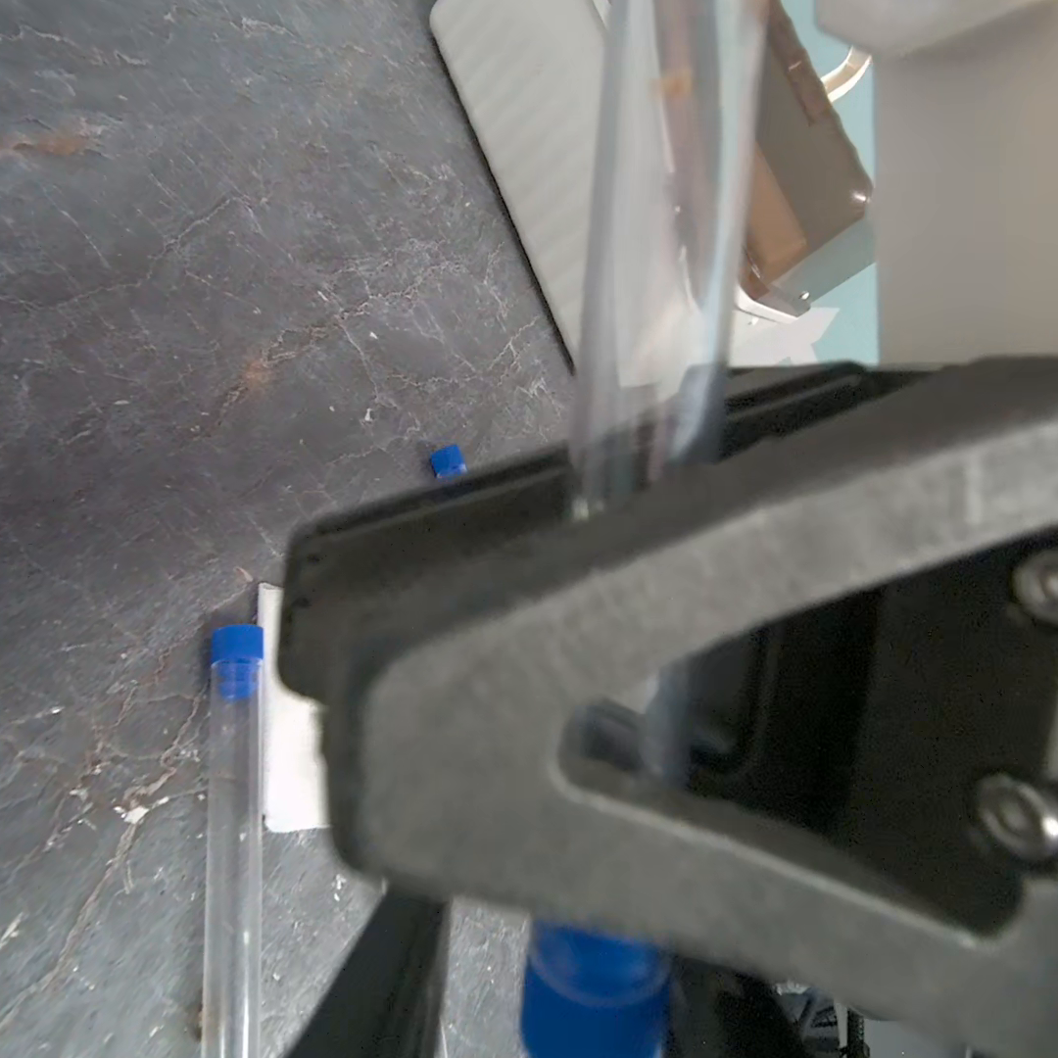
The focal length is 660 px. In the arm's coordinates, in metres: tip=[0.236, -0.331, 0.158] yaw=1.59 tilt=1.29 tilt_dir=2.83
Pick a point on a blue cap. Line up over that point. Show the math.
Blue cap: at (232, 642)
Spot straight below the gripper: (129, 947)
Error right in the image ≈ -0.002 m
Error up in the image ≈ 0.077 m
Image right, in the arm's axes = (cos(yaw), sin(yaw)) = (cos(1.59), sin(1.59)) = (-0.019, 1.000)
Image up, in the arm's axes = (-sin(yaw), cos(yaw)) = (-1.000, -0.019)
Move = error right · image right + error up · image up = -0.002 · (-0.019, 1.000) + 0.077 · (-1.000, -0.019) = (-0.077, -0.003) m
Goal = tip + move = (0.236, -0.331) + (-0.077, -0.003) = (0.159, -0.334) m
Distance to move = √((-0.077)² + (-0.003)²) = 0.077 m
Lined up before moving (within 0.02 m)? 0.077 ≥ 0.02, so no
